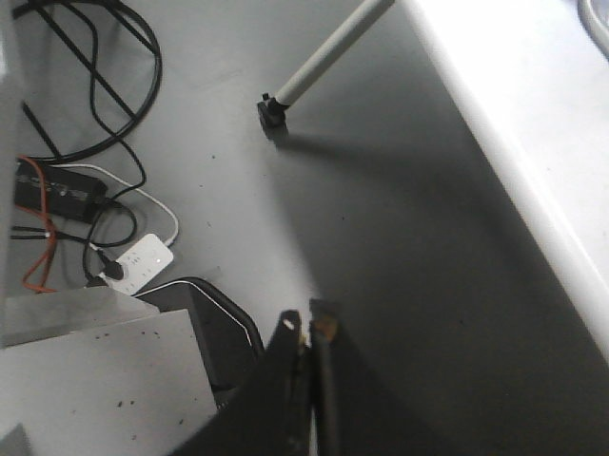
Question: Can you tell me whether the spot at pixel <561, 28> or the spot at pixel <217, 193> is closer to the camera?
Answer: the spot at pixel <561, 28>

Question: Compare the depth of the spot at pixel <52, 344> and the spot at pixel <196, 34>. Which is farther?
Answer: the spot at pixel <196, 34>

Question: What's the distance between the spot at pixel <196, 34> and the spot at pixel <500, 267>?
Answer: around 88.1 cm

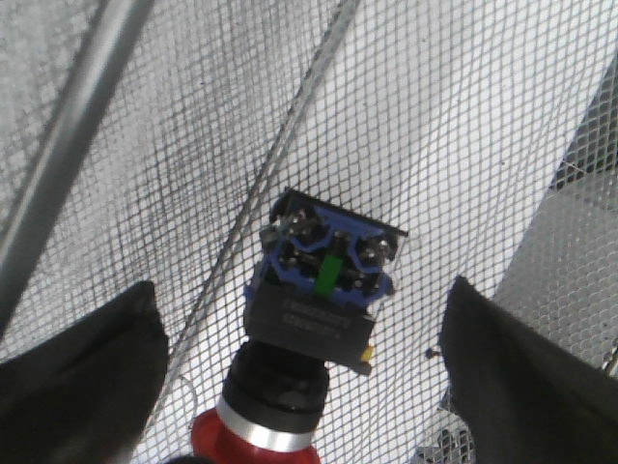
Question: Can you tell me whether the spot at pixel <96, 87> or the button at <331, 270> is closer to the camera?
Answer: the spot at pixel <96, 87>

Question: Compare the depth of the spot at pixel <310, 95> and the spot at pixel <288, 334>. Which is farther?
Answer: the spot at pixel <310, 95>

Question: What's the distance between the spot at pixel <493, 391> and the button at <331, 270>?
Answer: around 4.6 cm

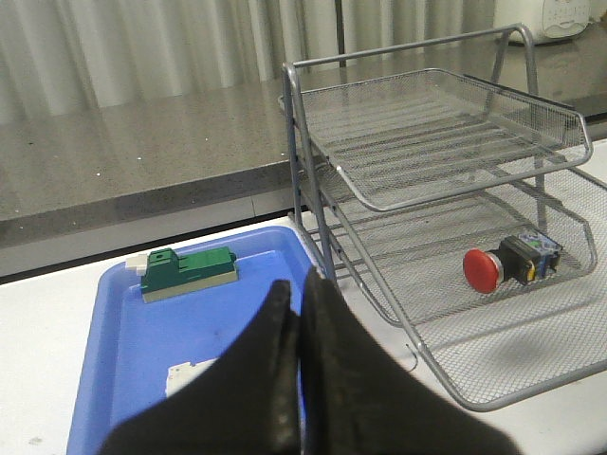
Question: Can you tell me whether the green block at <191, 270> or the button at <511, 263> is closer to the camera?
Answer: the button

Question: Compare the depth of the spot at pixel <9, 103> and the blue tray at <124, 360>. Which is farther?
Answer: the spot at pixel <9, 103>

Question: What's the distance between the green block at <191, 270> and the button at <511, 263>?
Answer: around 37.4 cm

